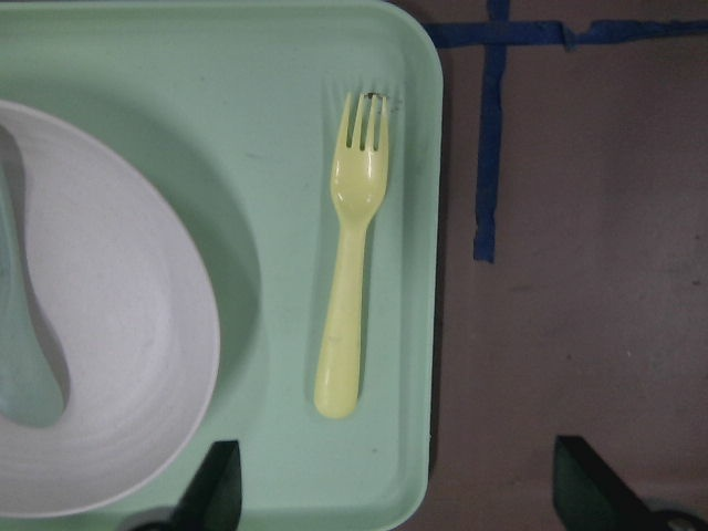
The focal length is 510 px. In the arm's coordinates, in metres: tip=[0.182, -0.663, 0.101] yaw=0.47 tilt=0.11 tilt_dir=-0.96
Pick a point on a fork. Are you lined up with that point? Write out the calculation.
Fork: pixel (360, 165)
Spot straight below the gripper: (377, 340)
Offset right in the image ~ -0.008 m
Offset up in the image ~ 0.088 m
Image right, in the arm's axes = (cos(yaw), sin(yaw)) = (cos(0.47), sin(0.47)) = (0.892, 0.453)
Image up, in the arm's axes = (-sin(yaw), cos(yaw)) = (-0.453, 0.892)
Move = offset right * image right + offset up * image up = -0.008 * (0.892, 0.453) + 0.088 * (-0.453, 0.892) = (-0.047, 0.075) m
Goal = tip + move = (0.182, -0.663) + (-0.047, 0.075) = (0.135, -0.588) m
Length of the move = sqrt((-0.047)**2 + 0.075**2) = 0.089 m
Lined up (within 0.02 m)? 0.089 >= 0.02, so no
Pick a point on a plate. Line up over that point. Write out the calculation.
Plate: pixel (122, 295)
Spot straight below the gripper: (377, 340)
Offset right in the image ~ -0.123 m
Offset up in the image ~ 0.028 m
Image right, in the arm's axes = (cos(yaw), sin(yaw)) = (cos(0.47), sin(0.47)) = (0.892, 0.453)
Image up, in the arm's axes = (-sin(yaw), cos(yaw)) = (-0.453, 0.892)
Move = offset right * image right + offset up * image up = -0.123 * (0.892, 0.453) + 0.028 * (-0.453, 0.892) = (-0.122, -0.031) m
Goal = tip + move = (0.182, -0.663) + (-0.122, -0.031) = (0.060, -0.694) m
Length of the move = sqrt((-0.122)**2 + (-0.031)**2) = 0.126 m
Lined up to begin with (within 0.02 m)? 0.126 >= 0.02, so no
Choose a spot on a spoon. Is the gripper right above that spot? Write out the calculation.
Spoon: pixel (30, 392)
Spot straight below the gripper: (377, 340)
Offset right in the image ~ -0.175 m
Offset up in the image ~ -0.022 m
Image right, in the arm's axes = (cos(yaw), sin(yaw)) = (cos(0.47), sin(0.47)) = (0.892, 0.453)
Image up, in the arm's axes = (-sin(yaw), cos(yaw)) = (-0.453, 0.892)
Move = offset right * image right + offset up * image up = -0.175 * (0.892, 0.453) + (-0.022) * (-0.453, 0.892) = (-0.146, -0.099) m
Goal = tip + move = (0.182, -0.663) + (-0.146, -0.099) = (0.036, -0.762) m
Length of the move = sqrt((-0.146)**2 + (-0.099)**2) = 0.176 m
Lined up (within 0.02 m)? 0.176 >= 0.02, so no
